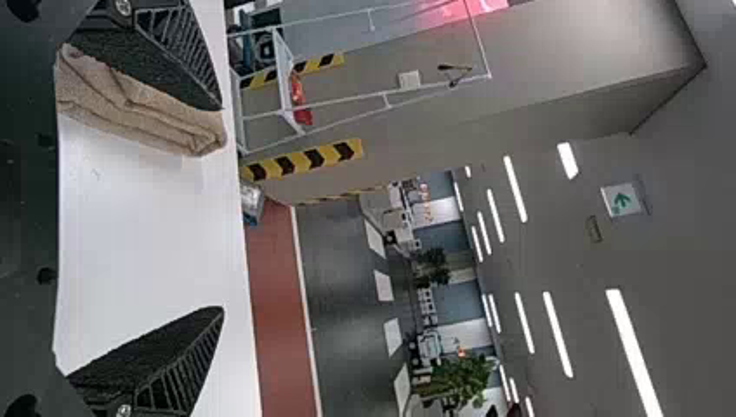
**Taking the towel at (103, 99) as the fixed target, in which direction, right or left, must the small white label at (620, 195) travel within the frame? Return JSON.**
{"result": "left"}

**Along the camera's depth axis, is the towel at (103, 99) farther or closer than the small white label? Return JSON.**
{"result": "closer"}

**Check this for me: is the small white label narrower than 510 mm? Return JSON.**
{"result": true}

